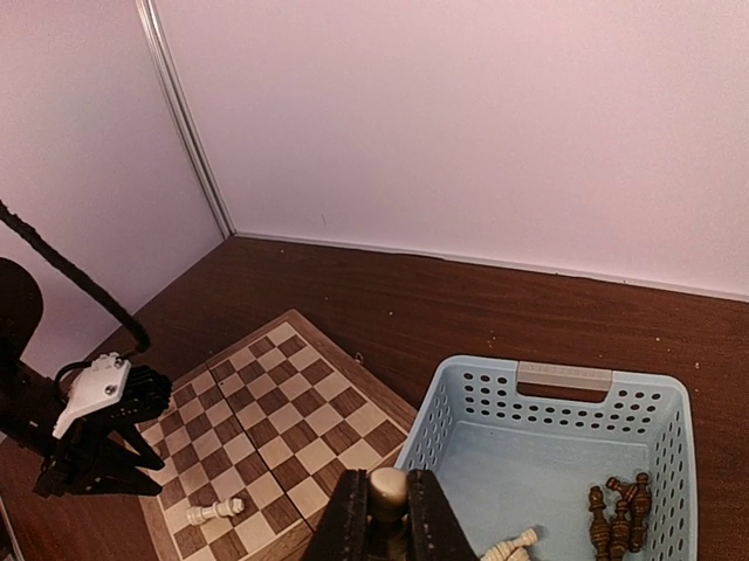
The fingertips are 23.7 cm off the table.
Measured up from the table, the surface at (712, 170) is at 16.1 cm.
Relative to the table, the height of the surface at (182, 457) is 2.6 cm.
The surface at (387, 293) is 0.0 cm above the table.
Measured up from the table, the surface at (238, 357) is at 2.6 cm.
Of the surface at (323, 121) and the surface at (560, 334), the surface at (560, 334) is lower.
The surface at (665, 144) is 18.7 cm above the table.
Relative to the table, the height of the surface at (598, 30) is 31.9 cm.
